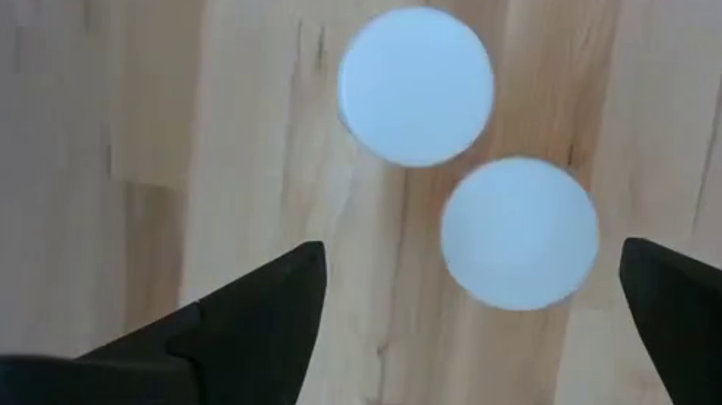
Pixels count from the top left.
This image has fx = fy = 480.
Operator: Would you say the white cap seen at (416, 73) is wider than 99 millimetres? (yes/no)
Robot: No
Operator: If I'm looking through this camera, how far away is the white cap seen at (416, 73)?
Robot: 135 millimetres
